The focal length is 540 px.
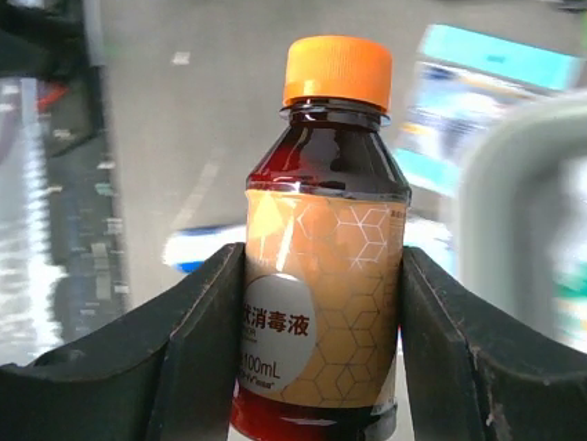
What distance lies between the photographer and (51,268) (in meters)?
0.530

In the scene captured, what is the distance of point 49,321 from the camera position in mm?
524

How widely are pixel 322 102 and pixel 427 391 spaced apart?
0.067m

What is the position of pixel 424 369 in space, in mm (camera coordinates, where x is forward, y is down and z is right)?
(108, 30, 26)

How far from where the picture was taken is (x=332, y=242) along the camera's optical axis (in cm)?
11.8

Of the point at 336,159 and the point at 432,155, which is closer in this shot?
the point at 336,159

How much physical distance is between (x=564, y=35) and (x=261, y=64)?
0.209m

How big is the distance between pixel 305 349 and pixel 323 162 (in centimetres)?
4.1

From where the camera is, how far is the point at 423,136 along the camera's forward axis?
0.291 meters

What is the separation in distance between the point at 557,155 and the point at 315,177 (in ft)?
0.579

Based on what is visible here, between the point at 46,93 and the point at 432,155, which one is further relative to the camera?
the point at 46,93

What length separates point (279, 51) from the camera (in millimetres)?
387

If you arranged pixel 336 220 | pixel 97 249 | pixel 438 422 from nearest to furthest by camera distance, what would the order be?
pixel 438 422 → pixel 336 220 → pixel 97 249

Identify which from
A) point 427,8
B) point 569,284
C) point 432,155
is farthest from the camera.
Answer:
point 427,8

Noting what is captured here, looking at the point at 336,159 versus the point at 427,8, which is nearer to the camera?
the point at 336,159

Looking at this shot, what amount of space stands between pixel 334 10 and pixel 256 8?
0.074 m

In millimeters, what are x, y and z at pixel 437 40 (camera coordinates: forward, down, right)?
(302, -103, 83)

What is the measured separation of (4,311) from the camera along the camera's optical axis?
0.574 meters

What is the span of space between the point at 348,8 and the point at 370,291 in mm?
282

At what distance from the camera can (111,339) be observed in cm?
8.6

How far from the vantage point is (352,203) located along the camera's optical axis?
0.119 metres

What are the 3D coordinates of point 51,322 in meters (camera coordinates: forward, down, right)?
(0.521, 0.094, -0.223)

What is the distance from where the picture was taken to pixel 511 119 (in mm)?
208
